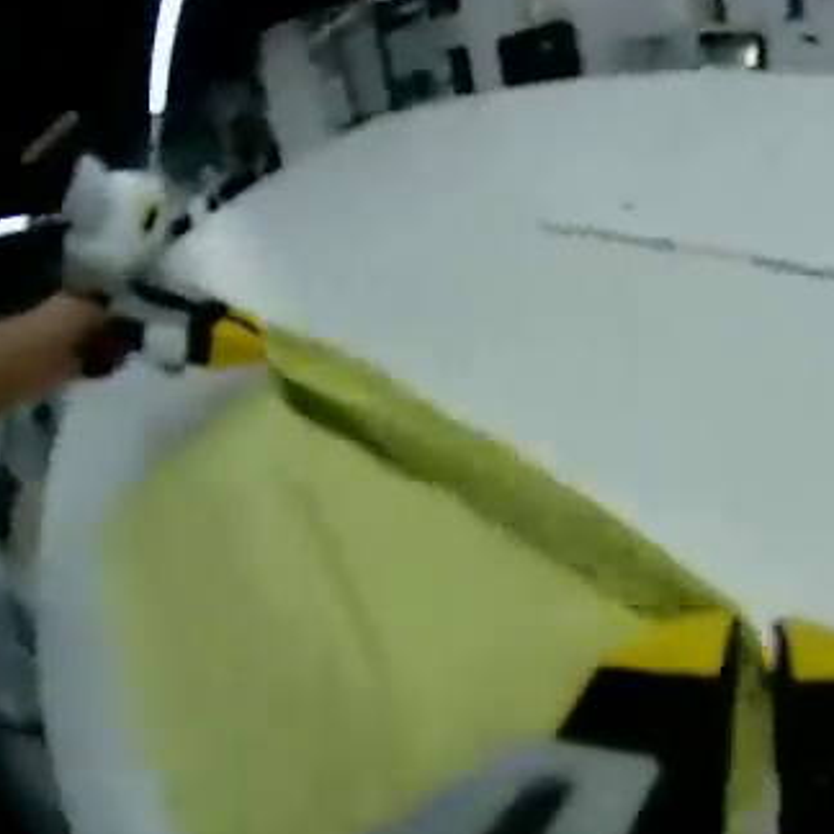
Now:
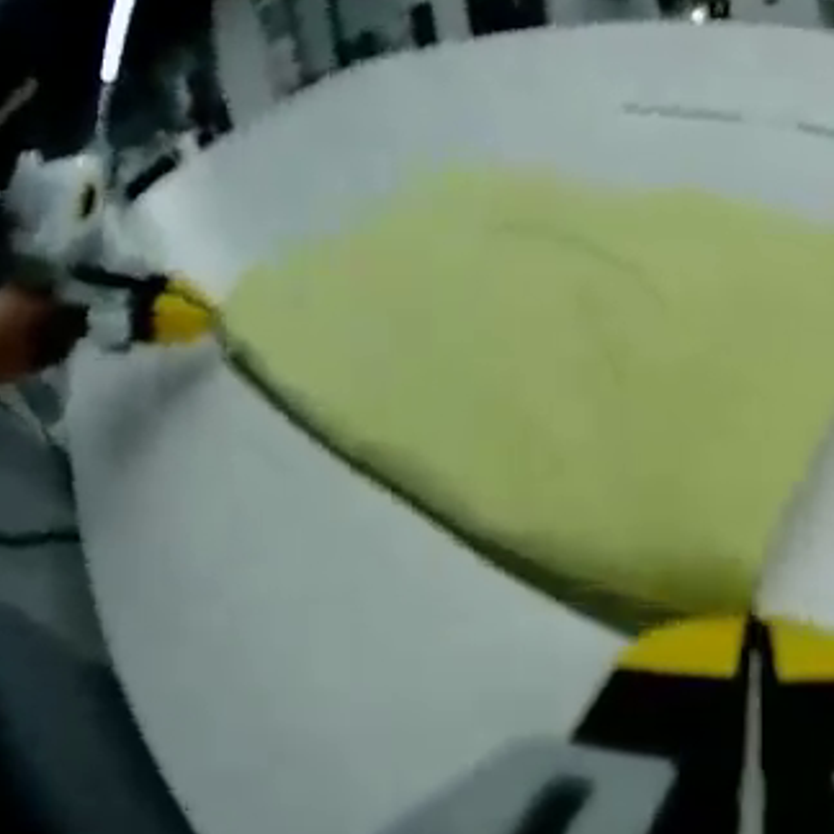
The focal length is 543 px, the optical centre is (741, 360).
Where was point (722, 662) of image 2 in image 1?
on the gripper
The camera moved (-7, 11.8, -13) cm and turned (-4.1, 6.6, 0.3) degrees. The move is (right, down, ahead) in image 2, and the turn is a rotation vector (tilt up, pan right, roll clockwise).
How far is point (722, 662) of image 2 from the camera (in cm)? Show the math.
Match in image 1: it moves with the camera, so can't triangulate
Estimated depth ≈ 9.0 cm
